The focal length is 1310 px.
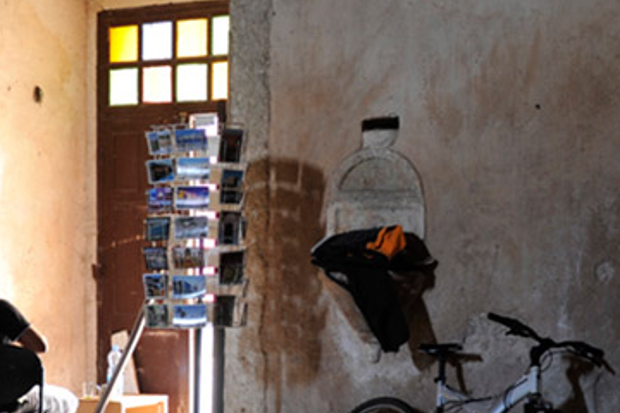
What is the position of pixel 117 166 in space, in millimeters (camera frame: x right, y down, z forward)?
(-1397, -294, 9560)

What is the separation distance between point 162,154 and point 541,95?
7.18 ft

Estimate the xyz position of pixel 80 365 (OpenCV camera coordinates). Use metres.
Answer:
(-1.67, 1.16, 9.50)

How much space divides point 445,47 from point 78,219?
3.60 meters

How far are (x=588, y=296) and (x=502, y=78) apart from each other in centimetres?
125

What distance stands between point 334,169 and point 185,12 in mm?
2302

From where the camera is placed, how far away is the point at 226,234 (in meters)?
7.45

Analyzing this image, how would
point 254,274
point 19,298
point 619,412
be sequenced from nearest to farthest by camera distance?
1. point 619,412
2. point 254,274
3. point 19,298

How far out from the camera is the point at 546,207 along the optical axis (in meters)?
6.75

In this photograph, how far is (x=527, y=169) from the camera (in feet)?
22.4

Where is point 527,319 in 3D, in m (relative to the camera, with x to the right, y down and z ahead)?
(1.14, 0.59, 6.78)

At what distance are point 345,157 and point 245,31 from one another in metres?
1.04

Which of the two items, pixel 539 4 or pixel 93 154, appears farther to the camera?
pixel 93 154

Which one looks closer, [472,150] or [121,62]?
[472,150]

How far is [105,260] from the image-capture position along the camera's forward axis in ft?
31.3

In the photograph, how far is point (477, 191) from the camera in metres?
6.99

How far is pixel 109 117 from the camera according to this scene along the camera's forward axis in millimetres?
9601

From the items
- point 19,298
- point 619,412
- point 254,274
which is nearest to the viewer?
point 619,412

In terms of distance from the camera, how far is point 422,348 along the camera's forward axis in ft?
22.4

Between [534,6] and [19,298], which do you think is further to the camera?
[19,298]

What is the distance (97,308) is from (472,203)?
3.60m

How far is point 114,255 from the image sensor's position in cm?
952

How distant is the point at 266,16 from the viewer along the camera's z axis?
25.6ft
